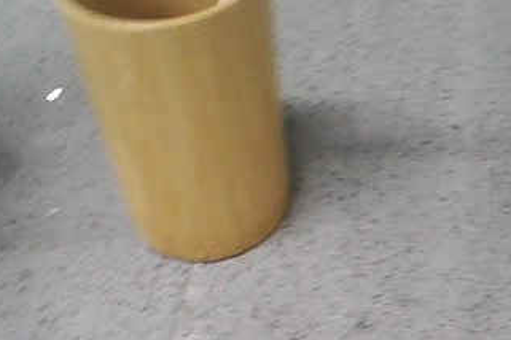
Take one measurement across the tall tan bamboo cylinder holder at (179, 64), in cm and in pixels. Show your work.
Actual size ≈ 7.5 cm
Edge pixels: (97, 115), (274, 53)
Size in the image = √((274 - 97)² + (115 - 53)²) = 188 px
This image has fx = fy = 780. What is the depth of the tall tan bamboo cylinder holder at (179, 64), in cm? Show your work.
Distance from the camera = focal length · actual size / size in the image = 780 · 7.5 / 188 = 31.1 cm
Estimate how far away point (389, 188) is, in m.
0.395
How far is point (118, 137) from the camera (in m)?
0.320
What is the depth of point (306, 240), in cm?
37.7
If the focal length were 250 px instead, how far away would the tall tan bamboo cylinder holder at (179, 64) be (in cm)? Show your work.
Distance from the camera = focal length · actual size / size in the image = 250 · 7.5 / 188 = 10.0 cm
